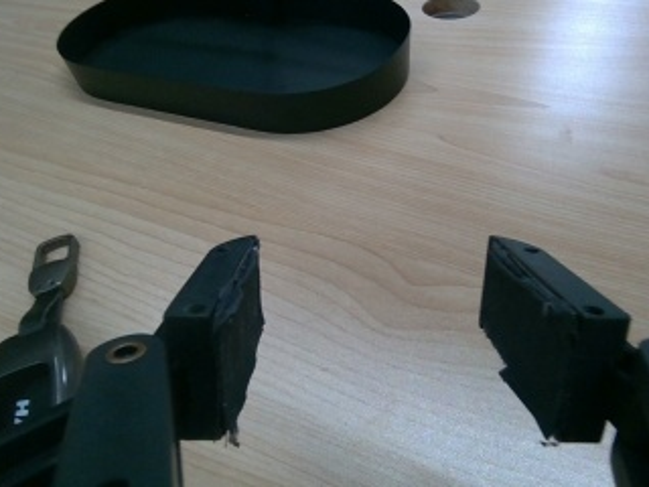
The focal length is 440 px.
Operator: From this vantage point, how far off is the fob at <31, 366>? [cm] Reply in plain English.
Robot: The camera is separated from the fob at <31, 366> by 18.0 cm.
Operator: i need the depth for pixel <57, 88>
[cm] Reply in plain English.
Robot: Pixel <57, 88> sits 37.1 cm from the camera.
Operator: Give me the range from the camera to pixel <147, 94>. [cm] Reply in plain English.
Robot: Pixel <147, 94> appears at a camera distance of 31.9 cm.
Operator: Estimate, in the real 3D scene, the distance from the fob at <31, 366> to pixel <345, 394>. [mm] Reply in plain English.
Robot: The vector from the fob at <31, 366> to pixel <345, 394> has a length of 128 mm.
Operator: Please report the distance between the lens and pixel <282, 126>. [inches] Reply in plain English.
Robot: Pixel <282, 126> sits 11.3 in from the camera.
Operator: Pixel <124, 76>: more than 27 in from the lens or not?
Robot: No
